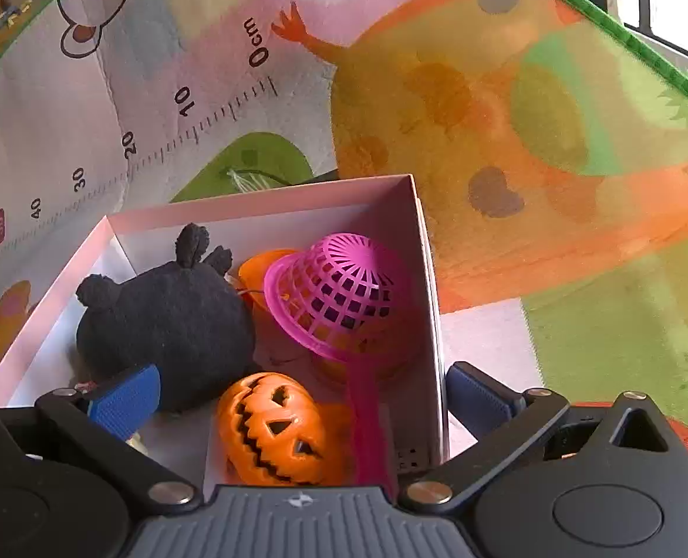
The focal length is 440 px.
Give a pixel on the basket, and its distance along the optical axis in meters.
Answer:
(335, 296), 0.182 meters

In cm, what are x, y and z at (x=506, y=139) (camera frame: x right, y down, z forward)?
(11.2, -9.3, 27.1)

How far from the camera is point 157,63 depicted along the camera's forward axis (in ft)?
1.248

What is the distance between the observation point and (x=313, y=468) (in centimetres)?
12.5

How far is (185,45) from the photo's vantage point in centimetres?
35.8

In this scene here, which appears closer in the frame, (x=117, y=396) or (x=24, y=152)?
(x=117, y=396)

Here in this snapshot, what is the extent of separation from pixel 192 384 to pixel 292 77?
10.11 inches

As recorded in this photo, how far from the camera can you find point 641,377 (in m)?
0.176

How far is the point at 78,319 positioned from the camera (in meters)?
0.207

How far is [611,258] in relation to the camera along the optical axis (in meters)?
0.227

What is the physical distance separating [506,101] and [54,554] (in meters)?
0.314

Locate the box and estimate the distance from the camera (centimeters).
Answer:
(259, 202), 21.0 centimeters

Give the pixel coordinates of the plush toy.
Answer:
(168,319)

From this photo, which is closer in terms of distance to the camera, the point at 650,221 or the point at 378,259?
the point at 378,259

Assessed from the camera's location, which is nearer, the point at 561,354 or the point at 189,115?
the point at 561,354

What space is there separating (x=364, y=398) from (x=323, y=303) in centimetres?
4.9

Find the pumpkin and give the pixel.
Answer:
(276,431)

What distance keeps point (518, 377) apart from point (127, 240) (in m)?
0.238

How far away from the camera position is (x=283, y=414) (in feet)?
0.430

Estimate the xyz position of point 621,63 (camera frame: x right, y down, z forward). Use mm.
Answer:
(195, -143, 228)

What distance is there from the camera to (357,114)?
312 millimetres
